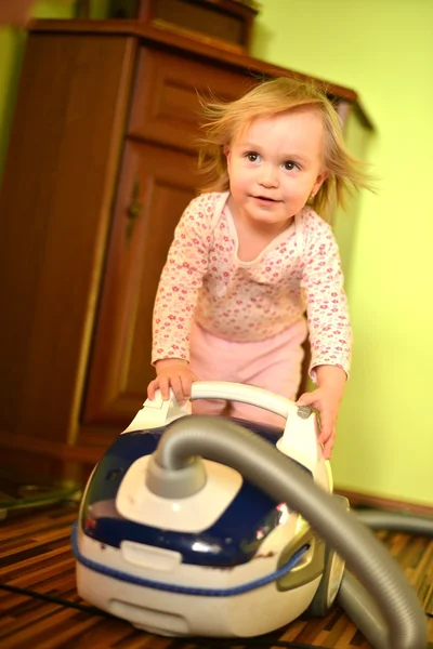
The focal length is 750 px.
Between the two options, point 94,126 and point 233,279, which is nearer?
point 233,279

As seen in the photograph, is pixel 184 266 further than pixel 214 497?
Yes

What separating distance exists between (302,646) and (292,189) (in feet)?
1.85

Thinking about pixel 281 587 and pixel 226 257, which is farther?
pixel 226 257

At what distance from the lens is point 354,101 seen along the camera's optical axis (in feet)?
5.09

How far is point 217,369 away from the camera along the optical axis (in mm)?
1178

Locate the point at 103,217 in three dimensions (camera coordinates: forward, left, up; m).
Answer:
(1.51, 0.23, 0.22)

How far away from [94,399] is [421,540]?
26.9 inches

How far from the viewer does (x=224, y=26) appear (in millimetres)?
1767

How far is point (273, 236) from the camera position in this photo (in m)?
1.09

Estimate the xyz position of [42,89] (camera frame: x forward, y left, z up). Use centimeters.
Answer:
(157, 37, 50)

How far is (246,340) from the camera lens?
3.92ft

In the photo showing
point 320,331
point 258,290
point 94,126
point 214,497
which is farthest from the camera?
point 94,126

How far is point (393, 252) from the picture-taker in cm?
175

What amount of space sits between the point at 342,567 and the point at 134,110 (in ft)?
3.49

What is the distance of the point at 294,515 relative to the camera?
2.12 ft

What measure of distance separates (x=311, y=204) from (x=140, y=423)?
1.77 ft

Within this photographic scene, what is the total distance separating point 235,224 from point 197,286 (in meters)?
0.12

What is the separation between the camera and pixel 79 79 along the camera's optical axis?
1.54 metres

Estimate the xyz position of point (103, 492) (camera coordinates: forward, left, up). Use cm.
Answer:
(64, 10, -15)

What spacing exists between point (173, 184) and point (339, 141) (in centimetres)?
59

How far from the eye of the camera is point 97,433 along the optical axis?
4.99ft

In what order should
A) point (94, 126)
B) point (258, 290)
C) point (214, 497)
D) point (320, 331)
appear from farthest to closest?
1. point (94, 126)
2. point (258, 290)
3. point (320, 331)
4. point (214, 497)
